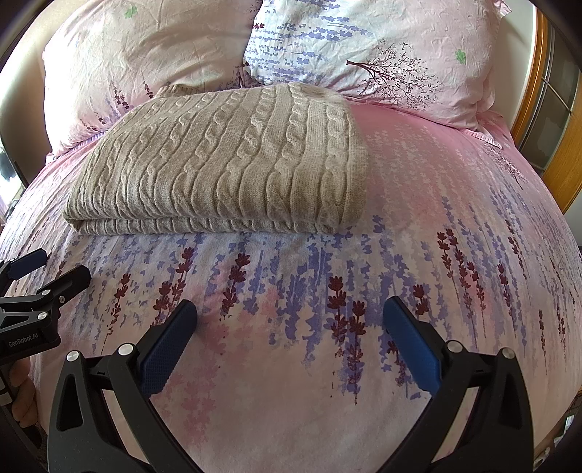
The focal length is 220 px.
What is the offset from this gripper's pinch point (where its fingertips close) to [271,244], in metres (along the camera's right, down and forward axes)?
(-0.012, -0.032, 0.006)

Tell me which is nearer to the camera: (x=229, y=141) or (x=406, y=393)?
(x=406, y=393)

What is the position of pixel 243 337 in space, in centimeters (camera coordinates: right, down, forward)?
(-2.3, 5.0, 10.2)

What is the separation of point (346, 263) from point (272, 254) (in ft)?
0.14

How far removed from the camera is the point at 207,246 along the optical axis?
135 millimetres

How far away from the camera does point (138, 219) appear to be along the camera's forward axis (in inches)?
5.03

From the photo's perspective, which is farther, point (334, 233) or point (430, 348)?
point (334, 233)

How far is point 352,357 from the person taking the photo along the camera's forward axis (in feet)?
0.31

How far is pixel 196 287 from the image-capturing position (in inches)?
4.64

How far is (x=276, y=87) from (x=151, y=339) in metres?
0.23

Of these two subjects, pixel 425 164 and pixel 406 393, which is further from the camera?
pixel 425 164

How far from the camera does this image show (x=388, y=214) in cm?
14.9

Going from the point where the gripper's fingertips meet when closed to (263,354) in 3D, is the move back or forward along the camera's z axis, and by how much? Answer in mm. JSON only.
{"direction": "back", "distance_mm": 33}

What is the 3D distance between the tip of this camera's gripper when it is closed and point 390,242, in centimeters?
7.1

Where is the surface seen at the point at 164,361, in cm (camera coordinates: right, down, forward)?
(-4.8, 4.8, 6.6)

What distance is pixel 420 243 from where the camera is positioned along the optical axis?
134 mm

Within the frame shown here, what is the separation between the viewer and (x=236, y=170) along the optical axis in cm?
11.2

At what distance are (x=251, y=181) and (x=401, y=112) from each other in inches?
11.56

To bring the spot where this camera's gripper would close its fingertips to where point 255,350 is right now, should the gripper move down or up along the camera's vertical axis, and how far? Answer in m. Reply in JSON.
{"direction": "down", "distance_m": 0.019}

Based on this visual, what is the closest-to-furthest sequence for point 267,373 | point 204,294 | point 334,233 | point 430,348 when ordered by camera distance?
1. point 430,348
2. point 267,373
3. point 204,294
4. point 334,233

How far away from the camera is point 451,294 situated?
0.11m

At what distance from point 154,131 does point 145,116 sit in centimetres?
6.2

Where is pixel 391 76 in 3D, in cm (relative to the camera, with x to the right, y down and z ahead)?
(13.5, -21.3, 22.0)

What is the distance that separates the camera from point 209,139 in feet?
0.42

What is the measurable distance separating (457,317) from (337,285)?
80 mm

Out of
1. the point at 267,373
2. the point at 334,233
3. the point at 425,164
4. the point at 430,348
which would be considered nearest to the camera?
the point at 430,348

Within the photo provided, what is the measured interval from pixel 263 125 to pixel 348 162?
0.219 ft
